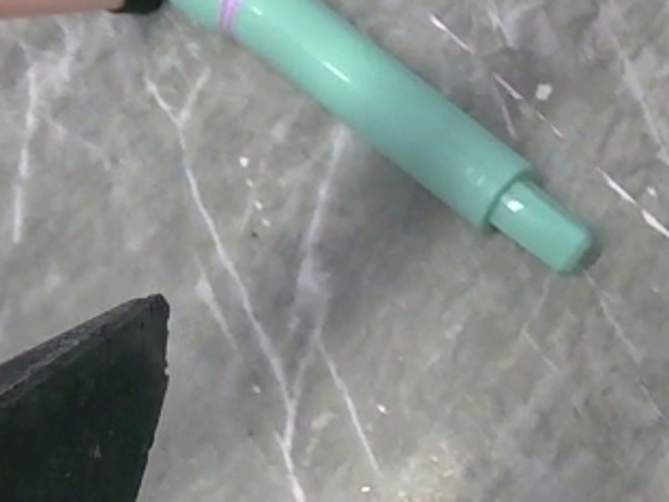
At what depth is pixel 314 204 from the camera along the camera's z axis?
0.384 meters

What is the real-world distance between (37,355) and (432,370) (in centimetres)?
24.2

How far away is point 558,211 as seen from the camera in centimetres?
33.4

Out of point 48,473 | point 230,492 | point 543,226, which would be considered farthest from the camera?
point 230,492

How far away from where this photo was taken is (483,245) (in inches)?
14.21

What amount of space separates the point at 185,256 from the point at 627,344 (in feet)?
0.593

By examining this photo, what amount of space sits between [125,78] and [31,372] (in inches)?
12.83

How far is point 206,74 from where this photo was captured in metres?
0.414

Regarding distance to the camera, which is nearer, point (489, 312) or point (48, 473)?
point (48, 473)

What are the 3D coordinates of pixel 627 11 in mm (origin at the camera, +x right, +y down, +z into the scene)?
(123, -101, 373)

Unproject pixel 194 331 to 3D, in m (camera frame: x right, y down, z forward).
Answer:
(-0.054, 0.032, 0.382)

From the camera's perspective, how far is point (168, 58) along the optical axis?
421mm

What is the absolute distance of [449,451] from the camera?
342mm

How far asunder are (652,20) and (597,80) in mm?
36

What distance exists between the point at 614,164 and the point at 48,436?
0.940 feet

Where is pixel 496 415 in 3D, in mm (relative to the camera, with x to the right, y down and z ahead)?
(61, 61, 341)

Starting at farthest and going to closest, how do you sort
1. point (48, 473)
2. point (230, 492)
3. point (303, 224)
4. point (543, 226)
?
point (303, 224), point (230, 492), point (543, 226), point (48, 473)

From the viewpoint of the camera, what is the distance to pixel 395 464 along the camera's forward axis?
34.6cm

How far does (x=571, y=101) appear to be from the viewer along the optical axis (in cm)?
36.8

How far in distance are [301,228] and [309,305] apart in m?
0.033

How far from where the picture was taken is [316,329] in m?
0.369

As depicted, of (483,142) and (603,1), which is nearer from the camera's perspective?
(483,142)

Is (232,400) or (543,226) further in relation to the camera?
(232,400)
